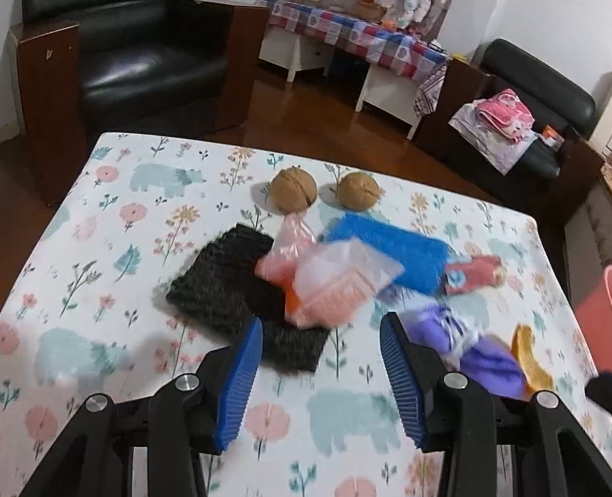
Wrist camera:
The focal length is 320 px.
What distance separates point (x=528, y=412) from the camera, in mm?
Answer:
60 millimetres
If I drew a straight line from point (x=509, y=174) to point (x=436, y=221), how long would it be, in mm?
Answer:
1336 millimetres
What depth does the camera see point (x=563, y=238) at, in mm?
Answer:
1197 millimetres
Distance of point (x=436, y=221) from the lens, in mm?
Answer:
300 millimetres
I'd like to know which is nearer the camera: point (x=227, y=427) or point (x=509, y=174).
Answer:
point (x=227, y=427)
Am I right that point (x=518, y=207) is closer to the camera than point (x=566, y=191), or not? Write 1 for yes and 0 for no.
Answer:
0
